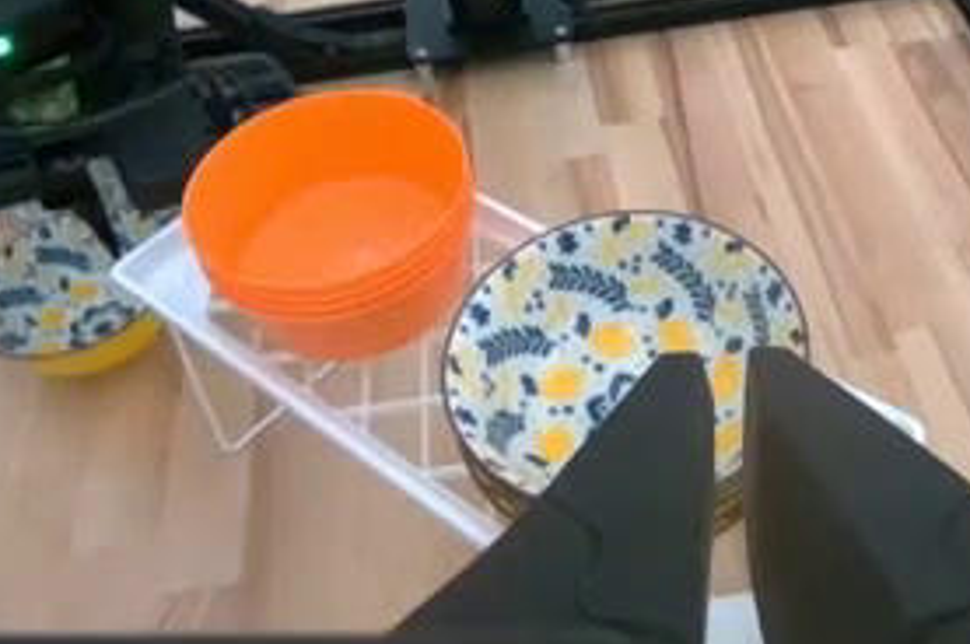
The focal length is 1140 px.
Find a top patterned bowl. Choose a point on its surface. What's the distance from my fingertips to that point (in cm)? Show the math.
Where the fingertips would meet: pixel (729, 397), depth ≈ 10.9 cm
Top patterned bowl: pixel (625, 288), depth ≈ 43.2 cm
Forward = object depth - fingertip depth = 43.2 - 10.9 = 32.3 cm
Right of the fingertips ≈ -0.8 cm
Down from the fingertips ≈ 1.4 cm
Straight-line distance = √(forward² + right² + down²) = √(32.3² + (-0.8)² + 1.4²) = 32.3 cm
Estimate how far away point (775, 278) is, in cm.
40.6
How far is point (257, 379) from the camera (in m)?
0.476
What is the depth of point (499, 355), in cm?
41.1
